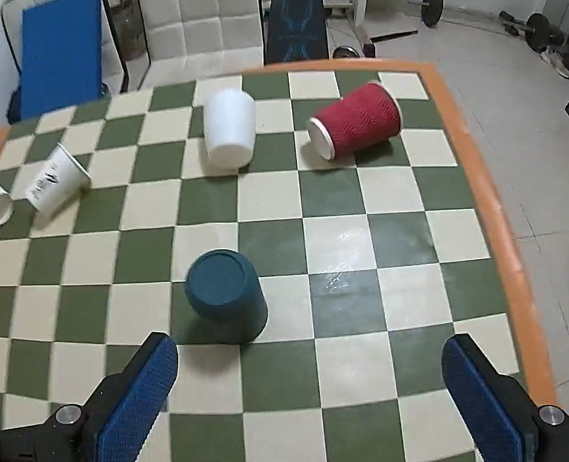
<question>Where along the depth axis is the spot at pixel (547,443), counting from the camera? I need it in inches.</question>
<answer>2.3</answer>
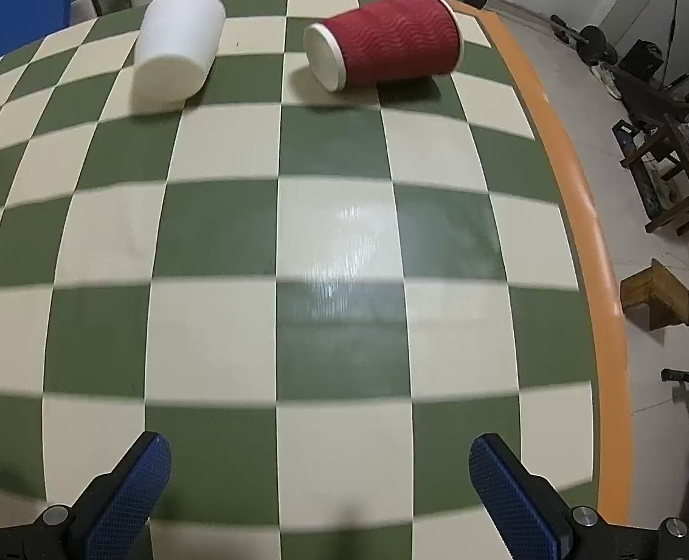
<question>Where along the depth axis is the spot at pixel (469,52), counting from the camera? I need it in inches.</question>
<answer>13.7</answer>
